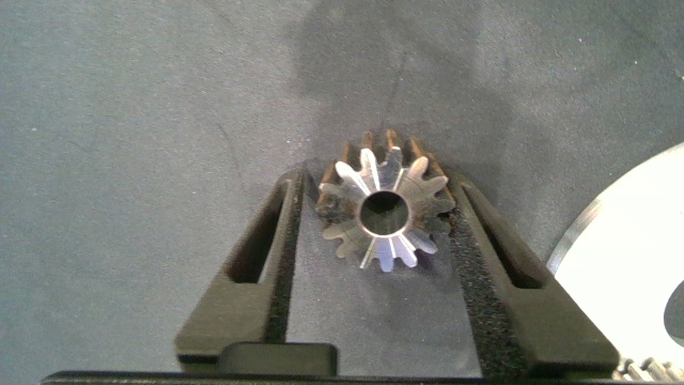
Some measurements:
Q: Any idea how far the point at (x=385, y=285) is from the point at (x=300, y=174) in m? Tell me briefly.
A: Straight line: 0.061 m.
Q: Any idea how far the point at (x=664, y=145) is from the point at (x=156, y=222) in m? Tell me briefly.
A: Straight line: 0.191 m.
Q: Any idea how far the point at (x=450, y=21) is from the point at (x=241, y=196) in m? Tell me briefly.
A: Straight line: 0.096 m.
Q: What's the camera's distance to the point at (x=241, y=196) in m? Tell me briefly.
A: I'd estimate 0.136 m.
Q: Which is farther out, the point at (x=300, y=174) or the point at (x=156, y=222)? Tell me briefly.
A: The point at (x=156, y=222).
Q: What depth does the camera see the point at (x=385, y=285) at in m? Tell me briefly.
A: It's about 0.147 m away.
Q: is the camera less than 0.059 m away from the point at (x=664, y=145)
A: No
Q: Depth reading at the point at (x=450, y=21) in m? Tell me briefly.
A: Around 0.108 m.
